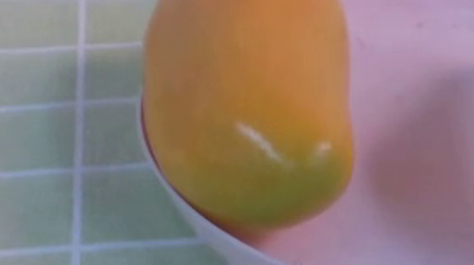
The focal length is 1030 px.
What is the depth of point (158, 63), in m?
0.312
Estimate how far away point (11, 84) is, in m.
0.392
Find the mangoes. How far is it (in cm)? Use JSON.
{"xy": [248, 78], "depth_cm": 28.4}
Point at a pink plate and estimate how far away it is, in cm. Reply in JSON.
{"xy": [427, 214], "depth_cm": 32.4}
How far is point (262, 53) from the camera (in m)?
0.290
